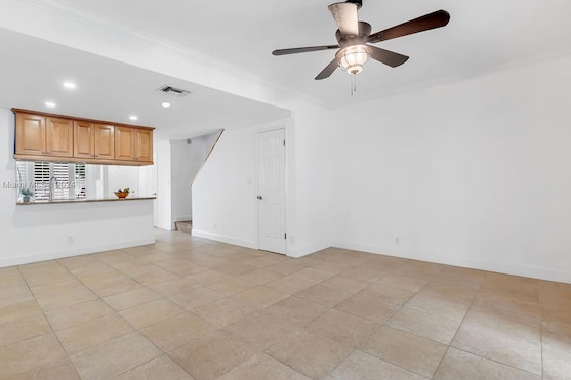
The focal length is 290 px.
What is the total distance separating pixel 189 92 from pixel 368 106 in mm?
3046

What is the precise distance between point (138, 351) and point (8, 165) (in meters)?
4.15

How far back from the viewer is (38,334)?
229cm

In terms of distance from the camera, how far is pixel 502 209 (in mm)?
3916

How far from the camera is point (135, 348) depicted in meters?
2.11

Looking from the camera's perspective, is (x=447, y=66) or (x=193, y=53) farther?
(x=447, y=66)

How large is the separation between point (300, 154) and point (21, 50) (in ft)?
11.9

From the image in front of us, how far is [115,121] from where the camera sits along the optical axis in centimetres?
509

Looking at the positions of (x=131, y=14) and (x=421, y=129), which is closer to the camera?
(x=131, y=14)

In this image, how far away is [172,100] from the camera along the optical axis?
154 inches

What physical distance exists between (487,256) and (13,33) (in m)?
5.61

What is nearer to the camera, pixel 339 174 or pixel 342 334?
pixel 342 334

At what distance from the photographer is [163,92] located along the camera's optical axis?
3.53m

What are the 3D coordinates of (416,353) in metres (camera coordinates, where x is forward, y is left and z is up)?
(2.13, -0.94, -1.18)

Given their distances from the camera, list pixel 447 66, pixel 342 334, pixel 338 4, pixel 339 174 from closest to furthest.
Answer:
pixel 338 4 → pixel 342 334 → pixel 447 66 → pixel 339 174

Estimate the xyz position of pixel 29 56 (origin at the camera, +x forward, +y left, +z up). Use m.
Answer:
(2.46, 2.32, 1.21)

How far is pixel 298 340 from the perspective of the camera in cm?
228

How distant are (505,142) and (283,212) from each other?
10.8 ft

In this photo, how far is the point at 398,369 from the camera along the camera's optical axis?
1.95 m

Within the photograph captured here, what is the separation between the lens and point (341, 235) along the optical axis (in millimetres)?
5446

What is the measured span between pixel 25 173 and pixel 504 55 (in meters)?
7.05

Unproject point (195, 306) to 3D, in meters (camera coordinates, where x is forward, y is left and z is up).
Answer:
(2.84, 0.91, -1.17)

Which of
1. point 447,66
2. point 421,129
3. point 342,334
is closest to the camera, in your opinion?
point 342,334
